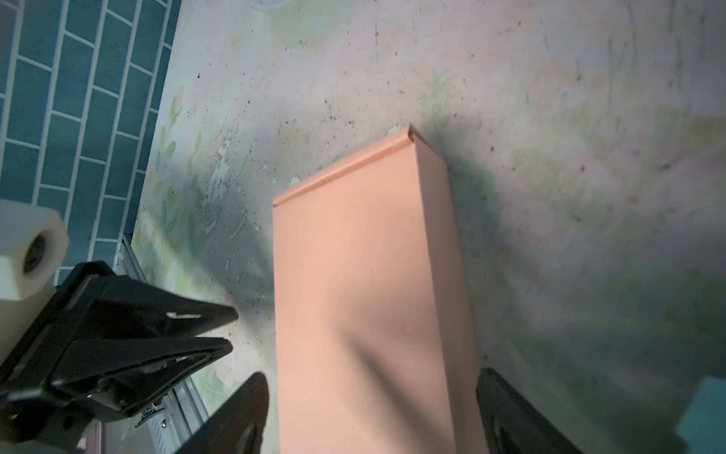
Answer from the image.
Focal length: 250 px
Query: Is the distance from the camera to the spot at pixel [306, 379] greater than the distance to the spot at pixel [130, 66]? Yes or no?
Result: no
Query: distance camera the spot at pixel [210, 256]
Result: 0.31 metres
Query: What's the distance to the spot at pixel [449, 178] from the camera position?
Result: 0.14 metres
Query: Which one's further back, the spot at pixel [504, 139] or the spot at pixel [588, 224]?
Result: the spot at pixel [504, 139]
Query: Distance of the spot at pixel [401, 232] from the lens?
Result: 0.11 metres
